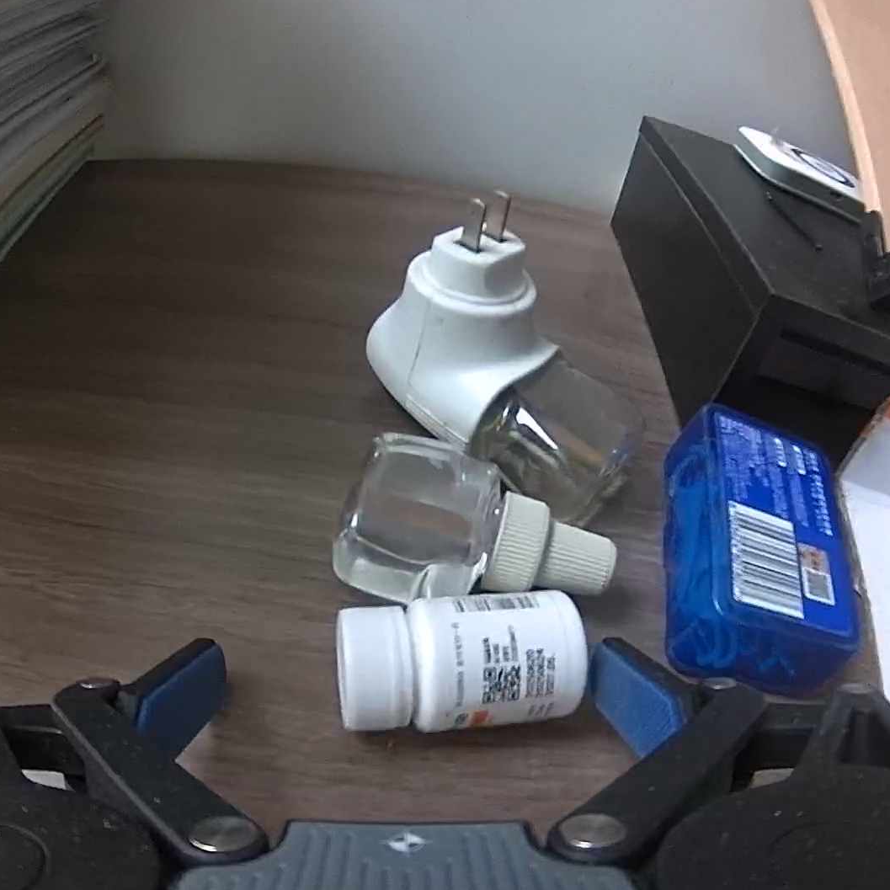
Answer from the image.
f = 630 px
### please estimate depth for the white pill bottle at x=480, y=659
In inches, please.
about 5.4 inches

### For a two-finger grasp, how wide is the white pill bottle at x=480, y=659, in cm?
about 3.1 centimetres

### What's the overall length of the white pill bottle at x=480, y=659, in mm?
about 58 millimetres

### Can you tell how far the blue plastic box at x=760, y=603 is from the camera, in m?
about 0.154 metres

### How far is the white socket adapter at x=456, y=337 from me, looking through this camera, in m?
about 0.183 metres

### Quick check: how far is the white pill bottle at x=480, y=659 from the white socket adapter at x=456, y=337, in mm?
about 96 millimetres

